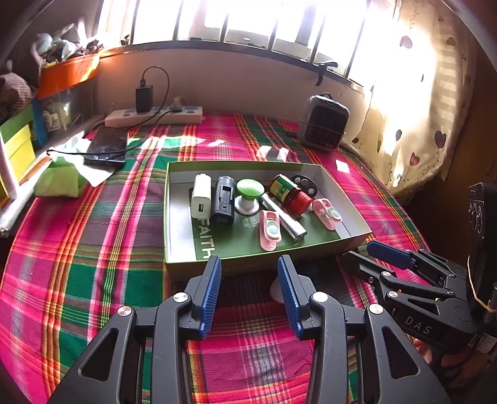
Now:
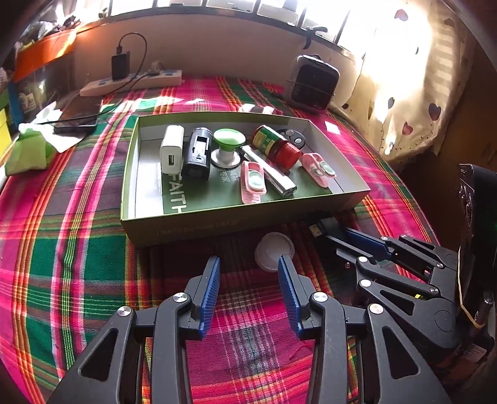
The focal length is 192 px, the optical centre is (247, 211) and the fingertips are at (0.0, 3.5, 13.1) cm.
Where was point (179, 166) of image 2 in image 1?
[207, 212]
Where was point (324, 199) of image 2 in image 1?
[329, 244]
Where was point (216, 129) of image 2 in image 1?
[238, 179]
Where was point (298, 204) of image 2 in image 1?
[307, 251]
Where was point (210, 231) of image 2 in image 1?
[234, 271]
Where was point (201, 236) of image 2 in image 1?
[227, 275]
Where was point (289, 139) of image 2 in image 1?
[302, 187]
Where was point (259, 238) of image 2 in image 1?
[274, 277]
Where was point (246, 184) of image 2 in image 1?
[264, 232]
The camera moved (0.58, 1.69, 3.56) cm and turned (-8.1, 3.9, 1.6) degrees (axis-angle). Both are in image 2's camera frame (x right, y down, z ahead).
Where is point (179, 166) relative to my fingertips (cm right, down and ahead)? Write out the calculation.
Same point in image 1: (207, 212)
Lens distortion: too large to triangulate
Depth ≈ 17.1 cm
Right of the camera ≈ -6.6 cm
Down from the camera ≈ -4.3 cm
Offset = (right, down, depth) − fingertips = (-6.6, -4.3, 17.1) − (0.0, 3.5, 13.1) = (-6.6, -7.8, 4.0) cm
Between the fingers? no
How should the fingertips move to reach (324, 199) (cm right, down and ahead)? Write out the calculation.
Same point in image 1: (329, 244)
Lens distortion: too large to triangulate
Depth ≈ 16.0 cm
Right of the camera ≈ 6.8 cm
Down from the camera ≈ -1.1 cm
Offset = (right, down, depth) − fingertips = (6.8, -1.1, 16.0) − (0.0, 3.5, 13.1) = (6.8, -4.6, 2.9) cm
Between the fingers? no
